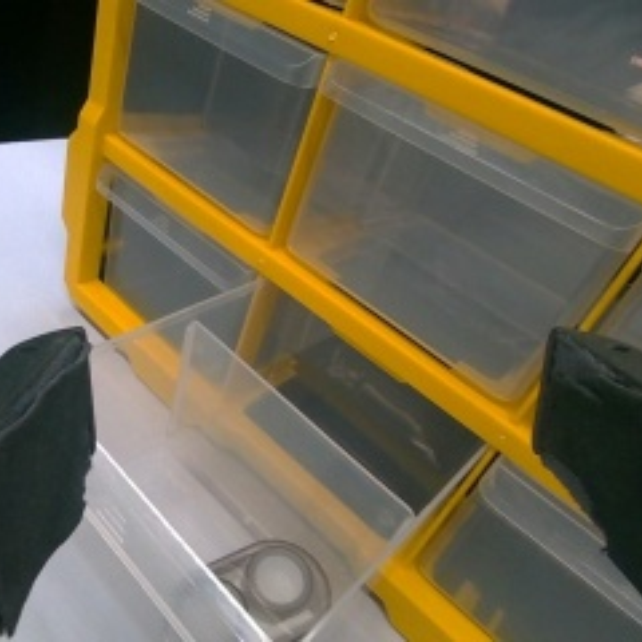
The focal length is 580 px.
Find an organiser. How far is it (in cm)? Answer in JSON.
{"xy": [469, 239], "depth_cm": 19.9}
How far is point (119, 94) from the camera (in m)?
0.297
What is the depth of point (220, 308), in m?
0.249
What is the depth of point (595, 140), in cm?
16.3
